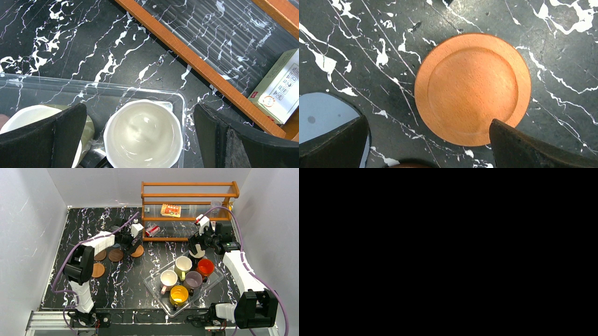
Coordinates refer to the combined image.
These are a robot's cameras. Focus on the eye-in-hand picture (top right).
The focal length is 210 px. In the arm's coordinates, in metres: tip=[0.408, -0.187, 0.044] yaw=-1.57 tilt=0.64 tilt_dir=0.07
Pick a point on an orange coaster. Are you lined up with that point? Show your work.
Orange coaster: at (472, 89)
Going straight down, the gripper lands at: (428, 115)
Error right in the picture ≈ 0.033 m
Error up in the picture ≈ 0.022 m
Picture right, in the arm's axes = (cos(yaw), sin(yaw)) = (cos(-1.57), sin(-1.57)) = (0.001, -1.000)
Picture up, in the arm's axes = (-sin(yaw), cos(yaw)) = (1.000, 0.001)
Move = error right · picture right + error up · picture up = 0.033 · (0.001, -1.000) + 0.022 · (1.000, 0.001) = (0.022, -0.033) m
Goal = tip + move = (0.408, -0.187) + (0.022, -0.033) = (0.430, -0.220) m
Length of the move = √(0.022² + (-0.033)²) = 0.040 m
Lined up (within 0.02 m)? 0.040 ≥ 0.02, so no
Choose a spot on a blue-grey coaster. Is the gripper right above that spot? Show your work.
Blue-grey coaster: at (315, 122)
Going straight down, the gripper lands at: (428, 115)
Error right in the picture ≈ -0.101 m
Error up in the picture ≈ -0.010 m
Picture right, in the arm's axes = (cos(yaw), sin(yaw)) = (cos(-1.57), sin(-1.57)) = (0.001, -1.000)
Picture up, in the arm's axes = (-sin(yaw), cos(yaw)) = (1.000, 0.001)
Move = error right · picture right + error up · picture up = -0.101 · (0.001, -1.000) + (-0.010) · (1.000, 0.001) = (-0.010, 0.101) m
Goal = tip + move = (0.408, -0.187) + (-0.010, 0.101) = (0.398, -0.086) m
Length of the move = √((-0.010)² + 0.101²) = 0.101 m
Lined up (within 0.02 m)? 0.101 ≥ 0.02, so no
